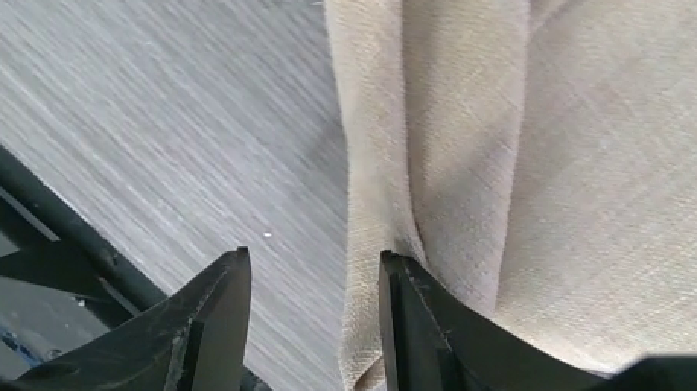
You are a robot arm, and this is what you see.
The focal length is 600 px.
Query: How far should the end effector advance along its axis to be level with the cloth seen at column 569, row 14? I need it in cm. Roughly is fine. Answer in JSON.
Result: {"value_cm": 3}
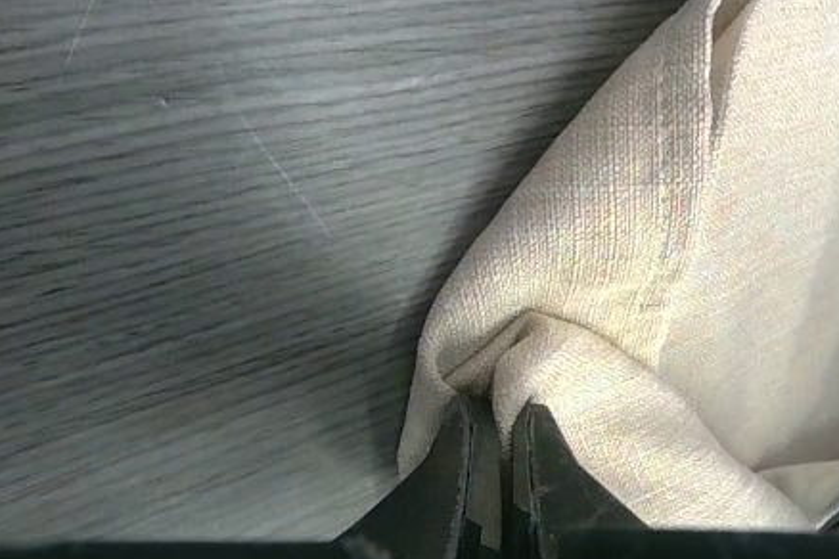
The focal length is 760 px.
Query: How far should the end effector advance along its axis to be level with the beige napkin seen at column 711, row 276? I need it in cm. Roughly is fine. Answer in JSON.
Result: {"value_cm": 5}
